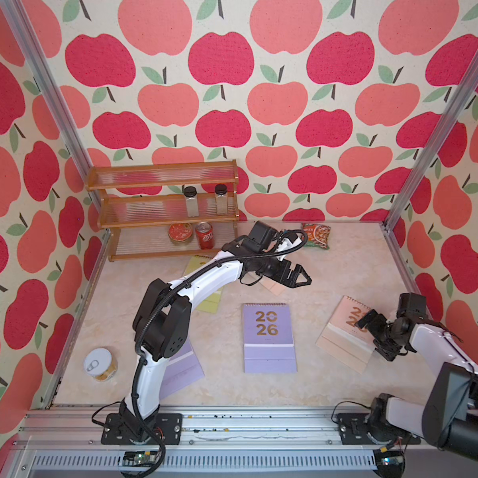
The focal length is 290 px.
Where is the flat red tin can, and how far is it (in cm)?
(180, 233), 112.8 cm
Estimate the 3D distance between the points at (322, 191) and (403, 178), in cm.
29.4
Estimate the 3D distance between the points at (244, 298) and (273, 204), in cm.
42.7
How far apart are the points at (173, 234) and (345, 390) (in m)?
0.78
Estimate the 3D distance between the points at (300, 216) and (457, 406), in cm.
89.4
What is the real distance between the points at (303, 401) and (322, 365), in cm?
11.9
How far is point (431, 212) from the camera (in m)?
1.00
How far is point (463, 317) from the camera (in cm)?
83.0
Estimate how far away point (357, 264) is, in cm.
109.7
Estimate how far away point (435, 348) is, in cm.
54.0
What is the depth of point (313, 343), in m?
0.90
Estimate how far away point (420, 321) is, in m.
0.63
